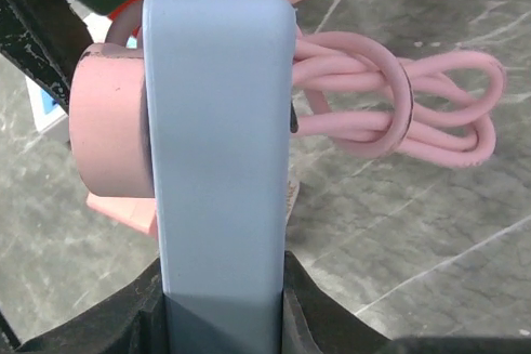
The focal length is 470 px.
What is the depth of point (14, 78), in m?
0.480
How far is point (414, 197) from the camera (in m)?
0.277
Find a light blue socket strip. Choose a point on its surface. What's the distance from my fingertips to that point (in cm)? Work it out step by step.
Where the fingertips would meet: at (231, 259), depth ≈ 14.9 cm
Light blue socket strip: at (216, 34), depth ≈ 8.3 cm
Forward = object depth - fingertip depth = 8.3 - 14.9 = -6.6 cm
Right of the fingertips ≈ 0.0 cm
Down from the fingertips ≈ -4.8 cm
Distance = √(forward² + right² + down²) = √((-6.6)² + 0.0² + (-4.8)²) = 8.2 cm
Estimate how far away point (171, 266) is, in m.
0.102
